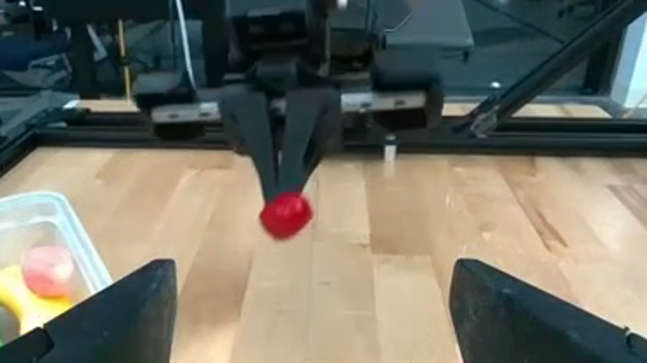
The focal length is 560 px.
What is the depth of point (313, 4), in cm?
30.3
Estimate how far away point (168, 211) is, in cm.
51.8
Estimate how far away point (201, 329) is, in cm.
37.4
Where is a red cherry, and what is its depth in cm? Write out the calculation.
Location: (286, 213)
Opposite edges: (268, 230), (305, 199)
Size in pixels = √((305 − 268)² + (230 − 199)²) = 48 px
True size ≈ 2.3 cm
Distance from the camera = focal length × true size / size in pixels = 560 × 2.3 / 48 = 26.8 cm
